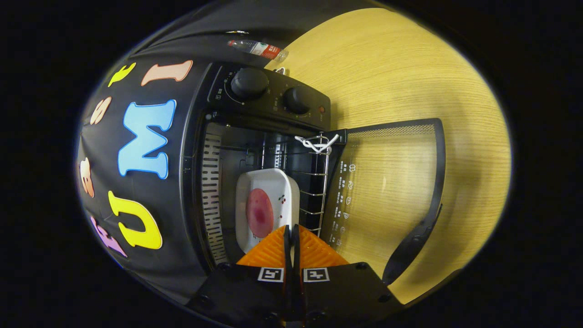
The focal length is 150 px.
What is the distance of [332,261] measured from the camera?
7.5 cm

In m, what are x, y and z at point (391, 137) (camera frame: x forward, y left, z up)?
(0.124, -0.098, 0.033)

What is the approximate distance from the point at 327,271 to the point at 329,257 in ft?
0.086

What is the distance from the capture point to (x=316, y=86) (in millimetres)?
209

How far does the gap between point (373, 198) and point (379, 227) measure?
3.8cm

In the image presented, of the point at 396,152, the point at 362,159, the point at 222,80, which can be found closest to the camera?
the point at 222,80

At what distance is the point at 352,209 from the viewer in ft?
0.512

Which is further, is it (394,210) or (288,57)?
(288,57)

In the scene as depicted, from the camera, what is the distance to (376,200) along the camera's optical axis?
135 mm

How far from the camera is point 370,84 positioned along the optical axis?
136 millimetres

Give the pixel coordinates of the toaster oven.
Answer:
(269, 136)

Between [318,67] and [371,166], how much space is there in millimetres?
223

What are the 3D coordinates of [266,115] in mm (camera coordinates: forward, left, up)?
(124, 26, 53)

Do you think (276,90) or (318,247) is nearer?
(318,247)

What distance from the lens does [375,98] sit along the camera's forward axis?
0.438 ft

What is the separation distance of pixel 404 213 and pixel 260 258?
13.6 centimetres

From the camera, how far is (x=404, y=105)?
0.107m

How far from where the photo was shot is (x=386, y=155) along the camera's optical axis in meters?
0.130
